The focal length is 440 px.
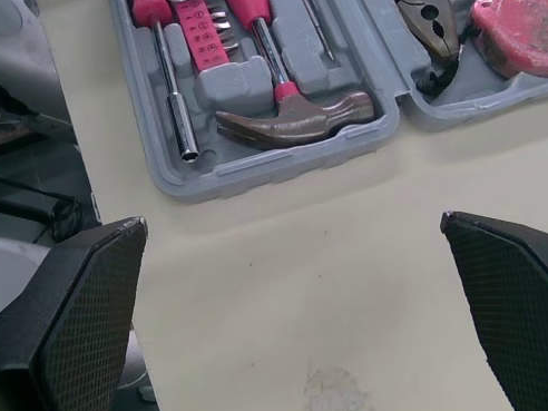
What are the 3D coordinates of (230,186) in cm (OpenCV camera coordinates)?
(-2.0, -0.8, 19.6)

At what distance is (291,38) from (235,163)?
0.077 metres

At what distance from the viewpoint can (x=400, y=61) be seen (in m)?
0.218

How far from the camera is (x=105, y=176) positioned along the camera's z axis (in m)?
0.210

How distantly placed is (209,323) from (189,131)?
0.087 m

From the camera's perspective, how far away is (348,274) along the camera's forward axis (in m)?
0.201

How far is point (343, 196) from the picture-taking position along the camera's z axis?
8.39 inches

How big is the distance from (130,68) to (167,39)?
25 millimetres

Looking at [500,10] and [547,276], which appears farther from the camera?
[500,10]

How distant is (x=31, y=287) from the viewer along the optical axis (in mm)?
67

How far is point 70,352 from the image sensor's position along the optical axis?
6.3cm

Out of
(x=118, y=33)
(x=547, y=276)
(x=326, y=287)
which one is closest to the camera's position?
(x=547, y=276)

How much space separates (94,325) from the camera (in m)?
0.071

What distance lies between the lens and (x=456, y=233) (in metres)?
0.099

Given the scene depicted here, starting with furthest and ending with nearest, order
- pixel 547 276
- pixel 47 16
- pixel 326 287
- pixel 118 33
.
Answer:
pixel 47 16
pixel 118 33
pixel 326 287
pixel 547 276

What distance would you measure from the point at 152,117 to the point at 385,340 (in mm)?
145

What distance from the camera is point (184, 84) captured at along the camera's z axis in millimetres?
218

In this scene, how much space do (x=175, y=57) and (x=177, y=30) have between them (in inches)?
0.64

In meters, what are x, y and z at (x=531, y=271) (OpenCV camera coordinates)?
(0.042, 0.011, 0.073)

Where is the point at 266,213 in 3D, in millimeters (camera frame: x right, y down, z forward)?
(-4, 4, 208)

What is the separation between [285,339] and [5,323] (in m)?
0.143

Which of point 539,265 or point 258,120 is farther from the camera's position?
point 258,120

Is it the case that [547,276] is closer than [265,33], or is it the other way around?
[547,276]
